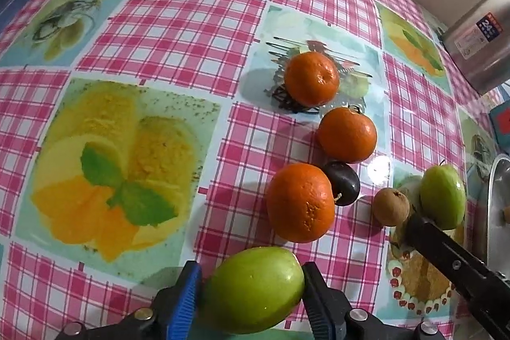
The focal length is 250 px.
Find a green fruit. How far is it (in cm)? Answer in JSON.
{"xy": [254, 288], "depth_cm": 9.5}
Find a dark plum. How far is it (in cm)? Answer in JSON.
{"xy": [342, 182], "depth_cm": 13.0}
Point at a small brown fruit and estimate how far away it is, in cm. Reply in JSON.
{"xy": [390, 205], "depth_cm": 13.3}
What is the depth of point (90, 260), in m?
0.11
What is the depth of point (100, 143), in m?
0.13
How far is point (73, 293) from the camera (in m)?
0.11
